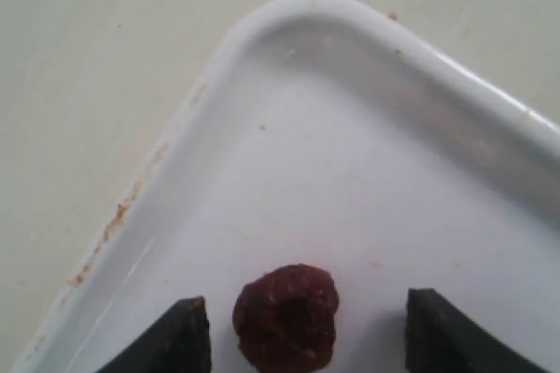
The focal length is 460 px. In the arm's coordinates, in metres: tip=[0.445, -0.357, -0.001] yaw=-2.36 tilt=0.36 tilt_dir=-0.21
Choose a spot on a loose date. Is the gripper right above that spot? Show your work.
Loose date: at (285, 323)
Where the gripper would land: (306, 328)
Gap right in the image ≈ -0.004 m
Gap up in the image ≈ 0.001 m
Image right, in the arm's axes = (cos(yaw), sin(yaw)) = (cos(-2.36), sin(-2.36)) = (-0.710, -0.704)
Image up, in the arm's axes = (-sin(yaw), cos(yaw)) = (0.704, -0.710)
Move = gap right × image right + gap up × image up = -0.004 × (-0.710, -0.704) + 0.001 × (0.704, -0.710) = (0.004, 0.002) m
New position = tip + move = (0.445, -0.357) + (0.004, 0.002) = (0.449, -0.355) m
Distance to move = √(0.004² + 0.002²) = 0.004 m
Lined up (within 0.02 m)? 0.004 < 0.02, so yes
